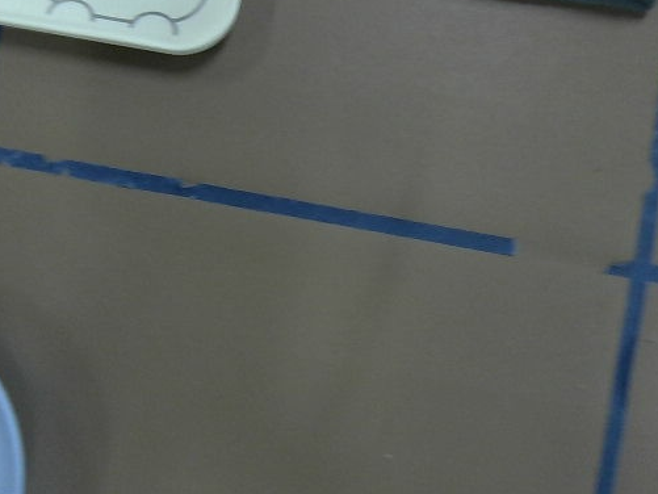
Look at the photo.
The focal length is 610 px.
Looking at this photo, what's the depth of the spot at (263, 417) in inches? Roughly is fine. 13 inches
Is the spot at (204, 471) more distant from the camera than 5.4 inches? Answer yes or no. Yes
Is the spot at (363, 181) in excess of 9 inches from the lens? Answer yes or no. Yes
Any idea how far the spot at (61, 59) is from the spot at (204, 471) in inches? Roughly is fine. 10 inches
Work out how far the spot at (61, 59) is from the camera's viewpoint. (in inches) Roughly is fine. 14 inches
